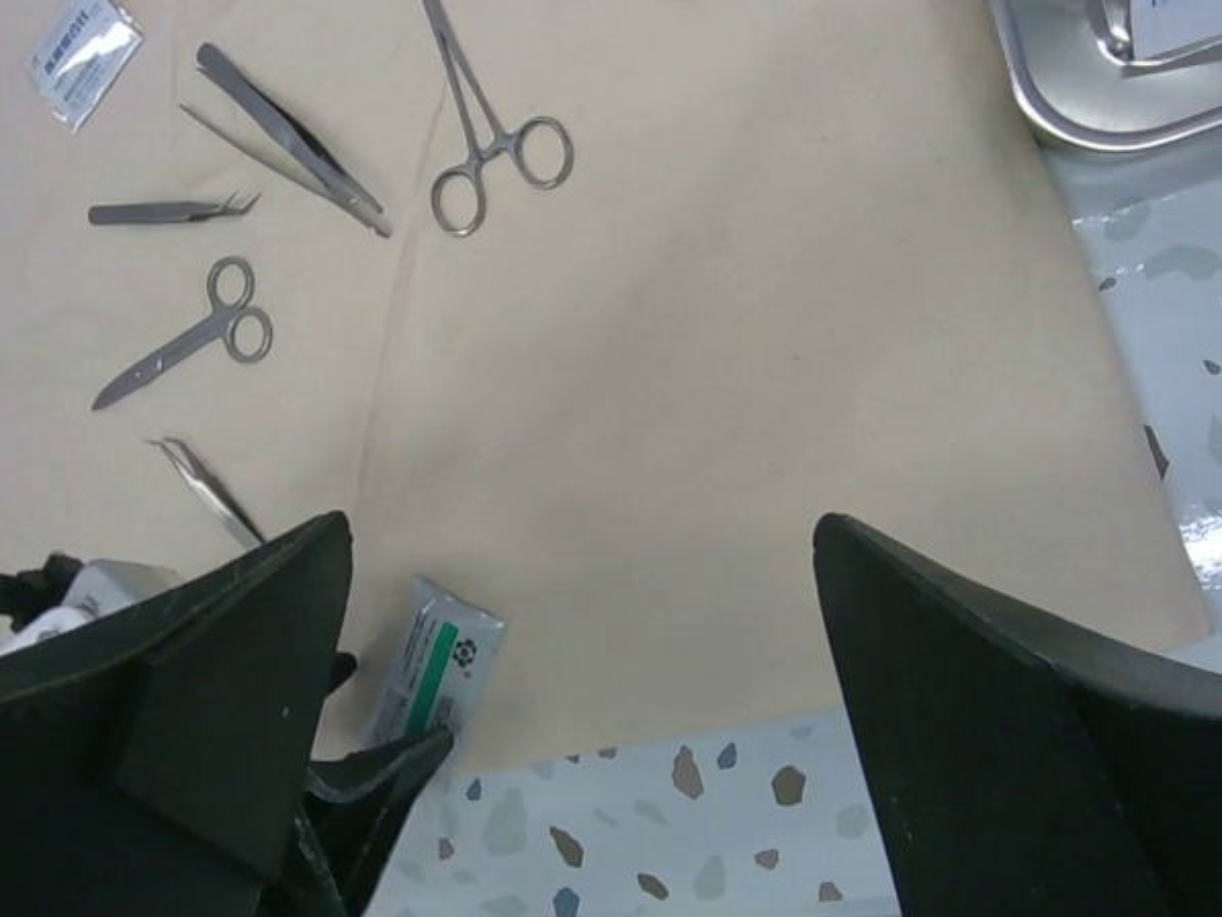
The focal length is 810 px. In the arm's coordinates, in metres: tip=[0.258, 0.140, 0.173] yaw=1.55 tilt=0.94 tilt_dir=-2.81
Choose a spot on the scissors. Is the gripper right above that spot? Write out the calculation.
Scissors: pixel (185, 338)
Spot straight below the gripper: (773, 481)
Offset right in the image: about -0.294 m
Offset up in the image: about 0.065 m
Image right, in the arm's axes = (cos(yaw), sin(yaw)) = (cos(1.55), sin(1.55)) = (0.021, 1.000)
Image up, in the arm's axes = (-sin(yaw), cos(yaw)) = (-1.000, 0.021)
Move = offset right * image right + offset up * image up = -0.294 * (0.021, 1.000) + 0.065 * (-1.000, 0.021) = (-0.071, -0.293) m
Target = tip + move = (0.258, 0.140) + (-0.071, -0.293) = (0.187, -0.153) m
Distance to move = sqrt((-0.071)^2 + (-0.293)^2) = 0.301 m
Lined up (within 0.02 m)? 0.301 >= 0.02, so no
